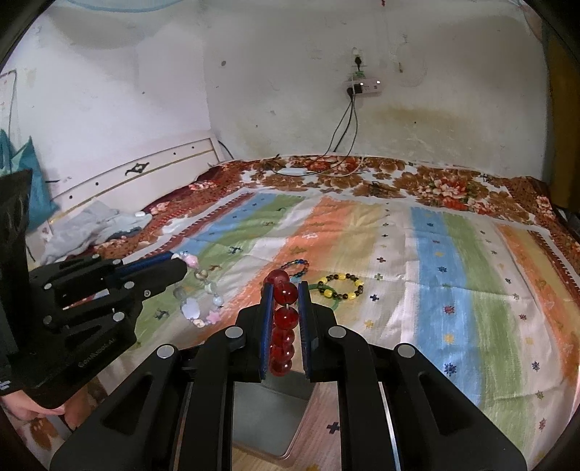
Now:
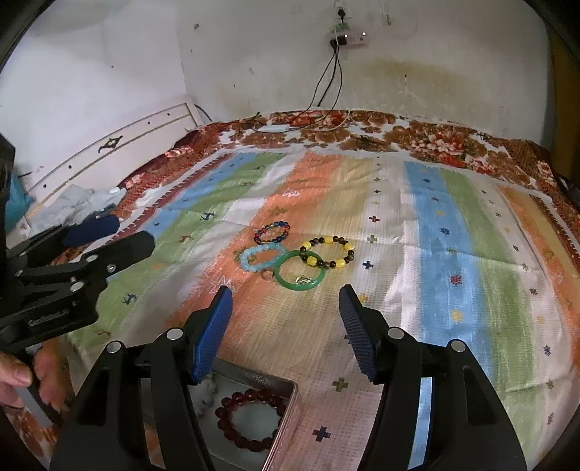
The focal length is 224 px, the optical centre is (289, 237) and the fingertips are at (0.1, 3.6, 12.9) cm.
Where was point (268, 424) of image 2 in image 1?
[288, 419]
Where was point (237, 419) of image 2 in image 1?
[260, 416]
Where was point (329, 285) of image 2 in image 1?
[342, 313]
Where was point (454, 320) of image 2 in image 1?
[446, 342]
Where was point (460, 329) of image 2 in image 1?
[452, 350]
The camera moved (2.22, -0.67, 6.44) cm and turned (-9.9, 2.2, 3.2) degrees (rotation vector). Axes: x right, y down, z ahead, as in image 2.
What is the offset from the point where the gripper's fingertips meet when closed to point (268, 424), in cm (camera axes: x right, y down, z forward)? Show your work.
In image 1: (288, 419)
Lens distortion: large, but it mostly cancels out here
Corrected for the turn = (288, 419) rotated by (9.9, -2.2, -3.2) degrees = (288, 362)
Parallax in y = 362 − 424 = -62 px
Pixels from centre = 362 − 237 = 125 px
Depth = (focal length × move down − pixels from centre × move ahead) / parallax = (224 × (-0.67) − 125 × 6.44) / (-62) = (-150.08 − 805) / (-62) = -955.08 / (-62) = 15.4 cm
Right of the camera ≈ -1.9 cm
Down from the camera ≈ 17.5 cm
Offset = (right, down, depth) − fingertips = (-1.9, 17.5, 15.4) − (0.1, 3.6, 12.9) = (-2.0, 13.9, 2.5) cm
Between the fingers? no
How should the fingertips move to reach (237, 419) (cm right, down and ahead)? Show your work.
In image 1: (260, 416)
Lens distortion: large, but it mostly cancels out here
Corrected for the turn = (260, 416) rotated by (9.9, -2.2, -3.2) degrees = (263, 362)
Parallax in y = 362 − 419 = -57 px
Pixels from centre = 362 − 237 = 125 px
Depth = (focal length × move down − pixels from centre × move ahead) / parallax = (224 × (-0.67) − 125 × 6.44) / (-57) = (-150.08 − 805) / (-57) = -955.08 / (-57) = 16.8 cm
Right of the camera ≈ -5.3 cm
Down from the camera ≈ 18.7 cm
Offset = (right, down, depth) − fingertips = (-5.3, 18.7, 16.8) − (0.1, 3.6, 12.9) = (-5.4, 15.1, 3.9) cm
Between the fingers? no
